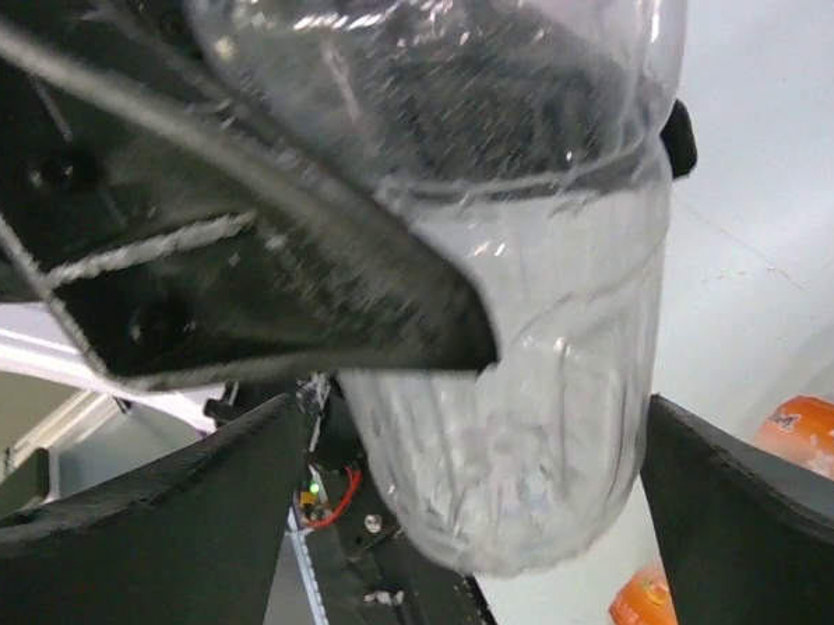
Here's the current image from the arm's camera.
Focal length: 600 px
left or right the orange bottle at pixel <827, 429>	Right.
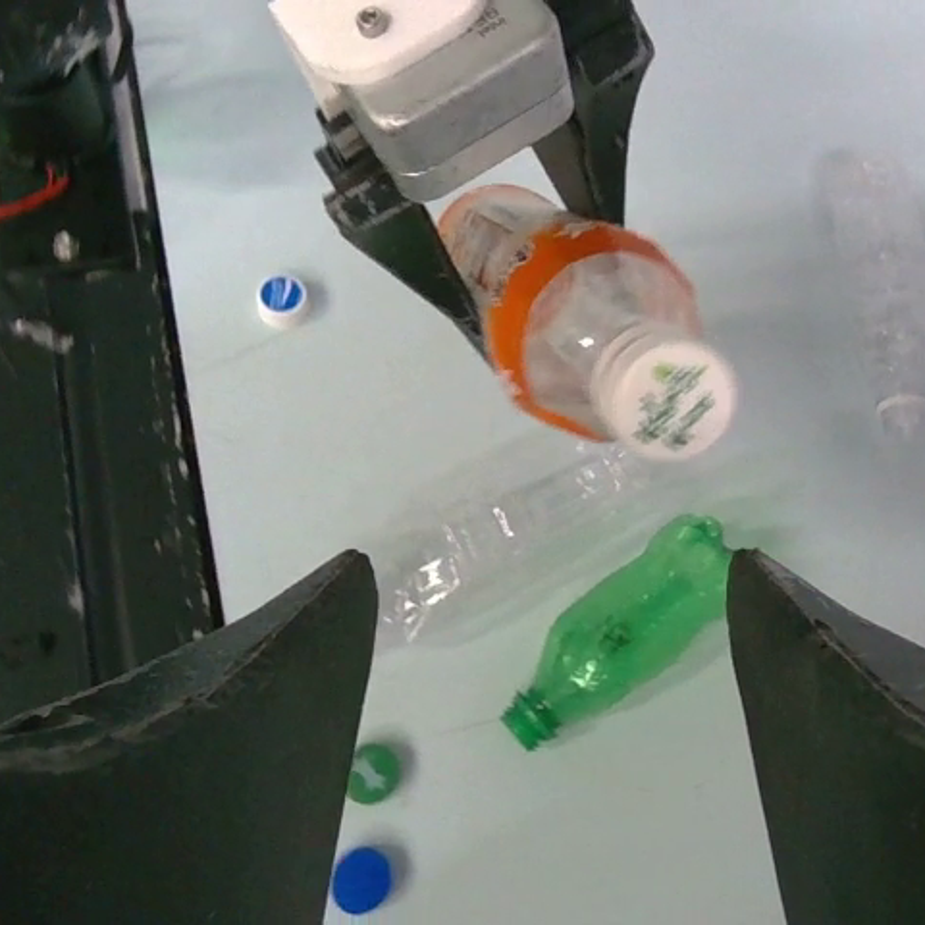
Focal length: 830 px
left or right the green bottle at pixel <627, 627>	Right.
